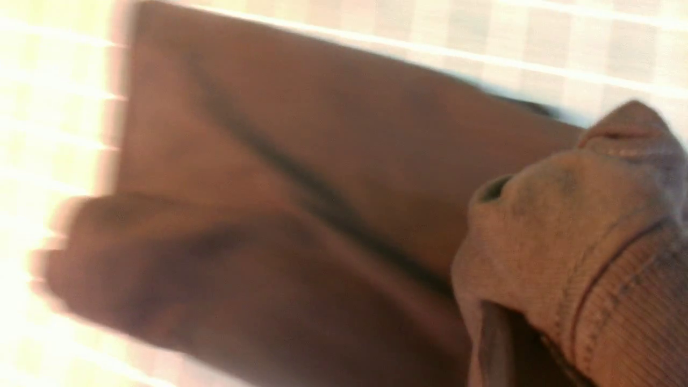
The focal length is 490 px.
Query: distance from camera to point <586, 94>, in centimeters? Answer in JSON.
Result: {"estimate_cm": 29.6}
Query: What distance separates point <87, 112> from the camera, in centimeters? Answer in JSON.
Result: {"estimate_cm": 39.3}
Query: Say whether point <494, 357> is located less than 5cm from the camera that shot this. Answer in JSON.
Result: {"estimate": false}
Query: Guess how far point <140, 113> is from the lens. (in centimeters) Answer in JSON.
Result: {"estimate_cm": 37.5}
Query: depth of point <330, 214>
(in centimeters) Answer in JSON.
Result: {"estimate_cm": 33.0}
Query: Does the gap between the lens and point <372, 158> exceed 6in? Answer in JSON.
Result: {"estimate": true}
